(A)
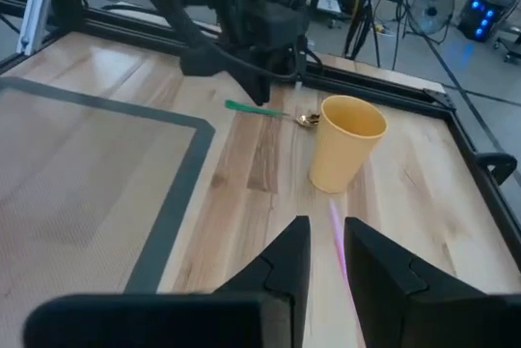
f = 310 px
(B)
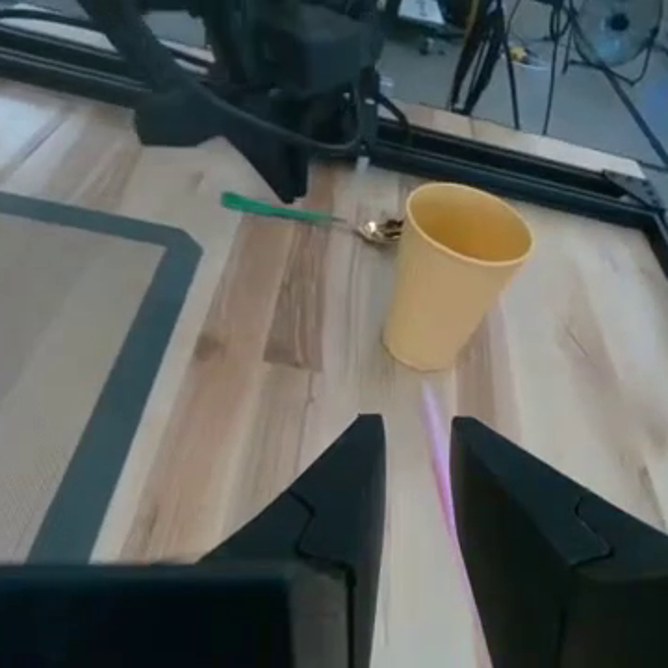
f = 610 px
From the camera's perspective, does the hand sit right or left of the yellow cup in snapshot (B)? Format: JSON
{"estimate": "left"}
